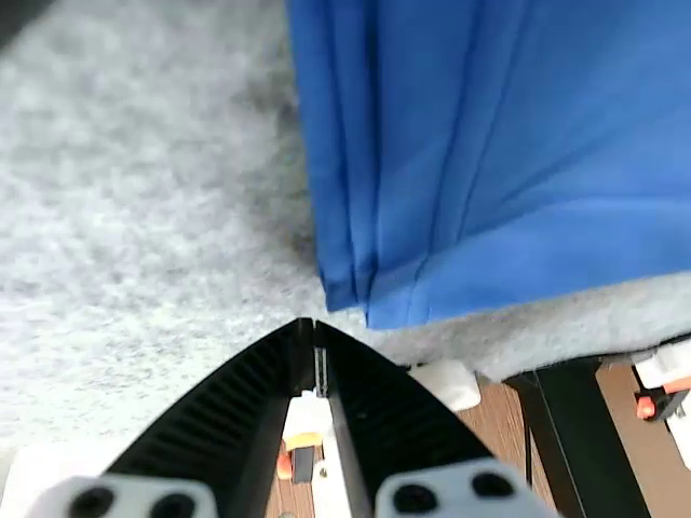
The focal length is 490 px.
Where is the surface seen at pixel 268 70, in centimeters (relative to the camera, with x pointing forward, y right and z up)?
(6.9, -0.9, 2.6)

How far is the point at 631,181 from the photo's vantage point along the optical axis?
0.104m

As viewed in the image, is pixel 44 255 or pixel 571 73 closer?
pixel 571 73

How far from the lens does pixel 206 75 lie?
0.068m

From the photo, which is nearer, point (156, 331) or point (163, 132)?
point (163, 132)

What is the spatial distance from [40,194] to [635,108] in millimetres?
102

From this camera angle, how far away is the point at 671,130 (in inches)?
3.56

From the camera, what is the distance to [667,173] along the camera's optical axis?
0.335 ft

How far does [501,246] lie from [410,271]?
2.4 centimetres

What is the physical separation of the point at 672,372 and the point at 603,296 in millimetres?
148

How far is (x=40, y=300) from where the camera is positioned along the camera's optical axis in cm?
11.4

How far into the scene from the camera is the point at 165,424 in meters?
0.090

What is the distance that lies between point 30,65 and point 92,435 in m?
0.243

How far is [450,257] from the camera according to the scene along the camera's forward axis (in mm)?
119

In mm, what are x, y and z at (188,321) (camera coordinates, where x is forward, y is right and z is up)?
(139, -41, -19)

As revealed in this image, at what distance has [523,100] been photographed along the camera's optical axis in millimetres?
78

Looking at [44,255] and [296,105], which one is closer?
[296,105]

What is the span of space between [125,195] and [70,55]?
29 millimetres

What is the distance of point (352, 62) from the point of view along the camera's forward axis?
0.224ft

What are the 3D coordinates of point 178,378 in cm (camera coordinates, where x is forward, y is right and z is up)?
(18.7, -5.9, -4.8)

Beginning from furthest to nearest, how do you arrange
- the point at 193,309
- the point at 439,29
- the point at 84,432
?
the point at 84,432, the point at 193,309, the point at 439,29

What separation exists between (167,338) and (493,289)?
0.097 metres

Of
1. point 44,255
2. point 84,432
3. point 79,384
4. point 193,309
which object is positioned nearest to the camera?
point 44,255
